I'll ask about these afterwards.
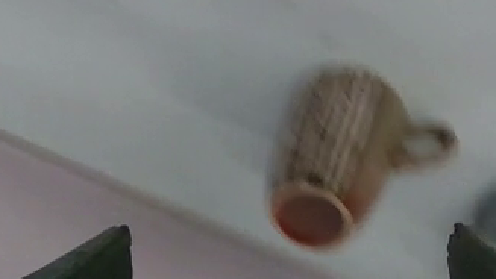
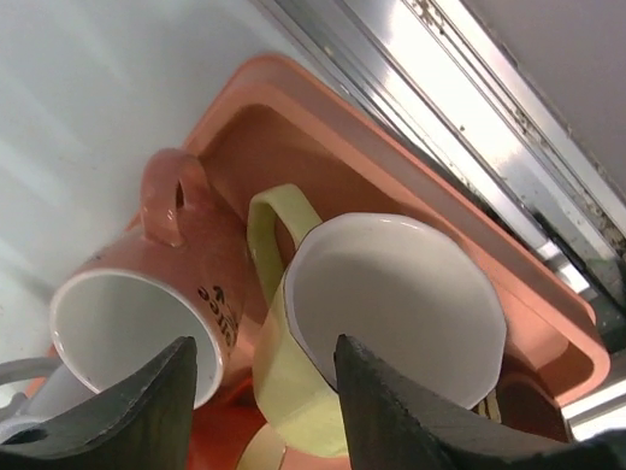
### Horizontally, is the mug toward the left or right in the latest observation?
left

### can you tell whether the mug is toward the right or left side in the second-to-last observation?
right

